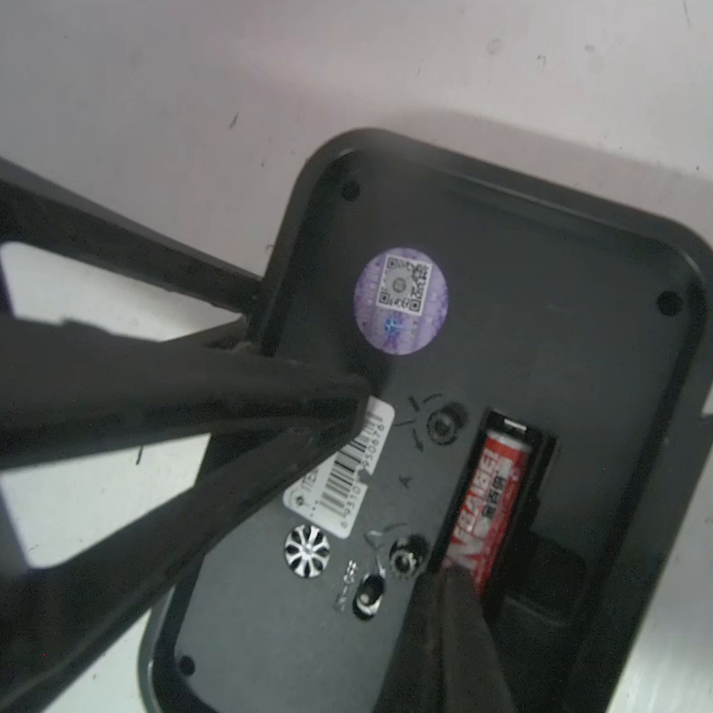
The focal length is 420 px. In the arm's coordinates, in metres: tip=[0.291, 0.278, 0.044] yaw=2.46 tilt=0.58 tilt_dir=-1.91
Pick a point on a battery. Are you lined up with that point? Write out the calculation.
Battery: pixel (490, 501)
Where the gripper would land: (410, 566)
Gap right in the picture: about 0.020 m
Gap up in the picture: about 0.018 m
Picture right, in the arm's axes = (cos(yaw), sin(yaw)) = (cos(2.46), sin(2.46)) = (-0.777, 0.630)
Picture up, in the arm's axes = (-sin(yaw), cos(yaw)) = (-0.630, -0.777)
Move = gap right * picture right + gap up * picture up = 0.020 * (-0.777, 0.630) + 0.018 * (-0.630, -0.777) = (-0.027, -0.001) m
Goal = tip + move = (0.291, 0.278) + (-0.027, -0.001) = (0.264, 0.277) m
Length of the move = sqrt((-0.027)^2 + (-0.001)^2) = 0.027 m
Lined up (within 0.02 m)? 0.027 >= 0.02, so no
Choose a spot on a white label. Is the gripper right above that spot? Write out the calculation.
White label: pixel (351, 480)
Where the gripper would land: (410, 566)
Gap right in the picture: about -0.017 m
Gap up in the picture: about 0.019 m
Picture right, in the arm's axes = (cos(yaw), sin(yaw)) = (cos(2.46), sin(2.46)) = (-0.777, 0.630)
Picture up, in the arm's axes = (-sin(yaw), cos(yaw)) = (-0.630, -0.777)
Move = gap right * picture right + gap up * picture up = -0.017 * (-0.777, 0.630) + 0.019 * (-0.630, -0.777) = (0.001, -0.025) m
Goal = tip + move = (0.291, 0.278) + (0.001, -0.025) = (0.292, 0.253) m
Length of the move = sqrt(0.001^2 + (-0.025)^2) = 0.025 m
Lined up (within 0.02 m)? 0.025 >= 0.02, so no
